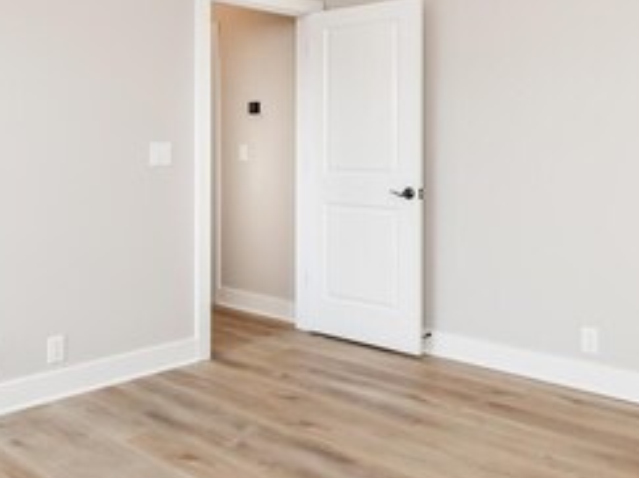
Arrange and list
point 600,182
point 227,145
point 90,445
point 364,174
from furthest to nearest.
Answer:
point 227,145, point 364,174, point 600,182, point 90,445

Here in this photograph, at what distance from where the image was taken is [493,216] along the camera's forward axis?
14.1ft

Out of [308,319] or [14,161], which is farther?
[308,319]

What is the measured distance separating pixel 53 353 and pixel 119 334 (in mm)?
391

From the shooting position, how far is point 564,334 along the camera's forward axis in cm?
406

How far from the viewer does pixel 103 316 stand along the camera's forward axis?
3869mm

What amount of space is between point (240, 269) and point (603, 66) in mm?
3123

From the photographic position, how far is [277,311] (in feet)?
18.0

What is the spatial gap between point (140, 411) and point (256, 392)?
612 mm

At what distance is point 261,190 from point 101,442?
8.90 ft

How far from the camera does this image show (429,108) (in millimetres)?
4501

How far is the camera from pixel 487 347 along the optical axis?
4.37m

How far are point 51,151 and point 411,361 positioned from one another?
240 centimetres

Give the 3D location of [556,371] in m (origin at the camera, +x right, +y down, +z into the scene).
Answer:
(1.26, 0.70, 4.09)

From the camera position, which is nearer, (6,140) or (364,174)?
(6,140)

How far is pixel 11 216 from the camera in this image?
11.3 ft

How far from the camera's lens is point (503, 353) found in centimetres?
430

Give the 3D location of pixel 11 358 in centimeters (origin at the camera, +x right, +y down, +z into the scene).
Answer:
(-150, 57, 350)

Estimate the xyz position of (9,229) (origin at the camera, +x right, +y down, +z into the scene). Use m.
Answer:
(-1.50, -0.05, 3.43)

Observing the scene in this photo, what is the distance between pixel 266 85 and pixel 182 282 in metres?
1.86

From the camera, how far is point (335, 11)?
464 cm

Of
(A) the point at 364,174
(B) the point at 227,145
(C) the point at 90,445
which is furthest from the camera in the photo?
(B) the point at 227,145

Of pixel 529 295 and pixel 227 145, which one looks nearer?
pixel 529 295
